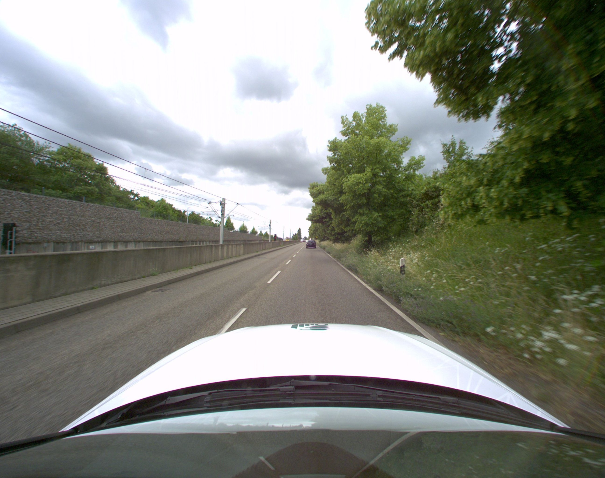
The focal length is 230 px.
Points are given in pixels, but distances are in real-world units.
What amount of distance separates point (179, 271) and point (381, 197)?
45.8 feet

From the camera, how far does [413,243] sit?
11487 mm

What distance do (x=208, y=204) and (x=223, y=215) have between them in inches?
79.6

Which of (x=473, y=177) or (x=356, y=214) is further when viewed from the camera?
(x=356, y=214)

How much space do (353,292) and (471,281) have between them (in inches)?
110

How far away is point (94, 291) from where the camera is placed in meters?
6.05

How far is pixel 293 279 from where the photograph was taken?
8.89m

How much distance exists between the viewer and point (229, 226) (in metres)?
64.4

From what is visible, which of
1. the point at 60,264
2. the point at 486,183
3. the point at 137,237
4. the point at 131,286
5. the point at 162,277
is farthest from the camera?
the point at 137,237

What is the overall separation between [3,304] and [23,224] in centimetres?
1245

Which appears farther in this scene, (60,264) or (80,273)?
(80,273)

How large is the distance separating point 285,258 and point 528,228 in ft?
49.9

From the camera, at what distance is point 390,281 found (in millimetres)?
5654

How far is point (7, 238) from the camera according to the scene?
10.9 metres

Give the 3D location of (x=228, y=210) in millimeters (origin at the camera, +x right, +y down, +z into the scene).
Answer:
(-11447, -3864, 33043)

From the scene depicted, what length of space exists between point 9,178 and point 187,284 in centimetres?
3604

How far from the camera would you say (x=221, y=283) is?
797 cm

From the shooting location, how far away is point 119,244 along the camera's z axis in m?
17.6

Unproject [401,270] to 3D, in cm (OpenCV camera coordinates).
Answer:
(261, 89, 624)

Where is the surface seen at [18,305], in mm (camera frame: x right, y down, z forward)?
(-5838, 1349, 4589)

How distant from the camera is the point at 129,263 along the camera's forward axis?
737 cm

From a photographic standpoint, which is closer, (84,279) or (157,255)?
(84,279)

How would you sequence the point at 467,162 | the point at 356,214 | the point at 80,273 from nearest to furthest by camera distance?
1. the point at 467,162
2. the point at 80,273
3. the point at 356,214
